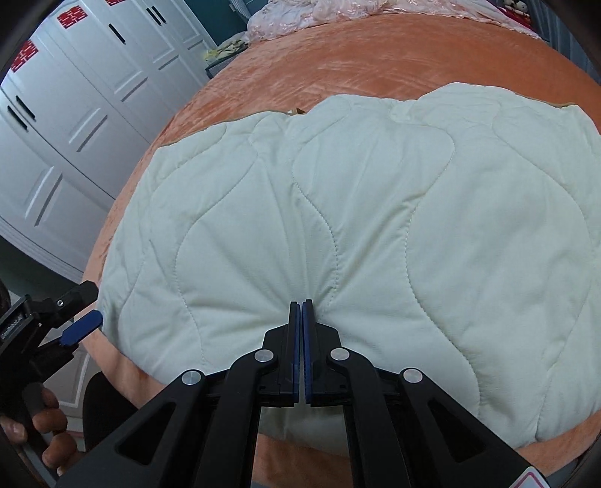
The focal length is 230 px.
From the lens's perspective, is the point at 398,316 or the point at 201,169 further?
the point at 201,169

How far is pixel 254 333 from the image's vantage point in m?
0.118

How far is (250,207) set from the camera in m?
0.141

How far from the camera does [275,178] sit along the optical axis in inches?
5.80

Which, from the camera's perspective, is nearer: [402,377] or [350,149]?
[402,377]

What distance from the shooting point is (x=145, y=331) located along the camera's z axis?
0.453 feet

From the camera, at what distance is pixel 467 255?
0.090m

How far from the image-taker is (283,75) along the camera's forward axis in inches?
15.85

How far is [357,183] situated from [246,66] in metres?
0.806

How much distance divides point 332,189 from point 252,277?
69mm

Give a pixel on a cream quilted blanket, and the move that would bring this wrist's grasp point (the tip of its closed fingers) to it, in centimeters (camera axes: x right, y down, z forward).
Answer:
[338,225], offset (1.9, -5.1, -0.6)

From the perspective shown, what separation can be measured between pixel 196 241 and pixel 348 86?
311 mm

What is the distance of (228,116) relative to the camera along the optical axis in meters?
0.375

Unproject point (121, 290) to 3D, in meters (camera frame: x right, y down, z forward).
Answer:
(-0.154, 0.033, 0.153)

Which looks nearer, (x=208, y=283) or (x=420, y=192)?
(x=420, y=192)

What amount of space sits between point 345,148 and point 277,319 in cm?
11.5

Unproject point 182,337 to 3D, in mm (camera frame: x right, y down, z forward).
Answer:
(-77, 55, 129)

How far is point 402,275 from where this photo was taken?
0.101 meters
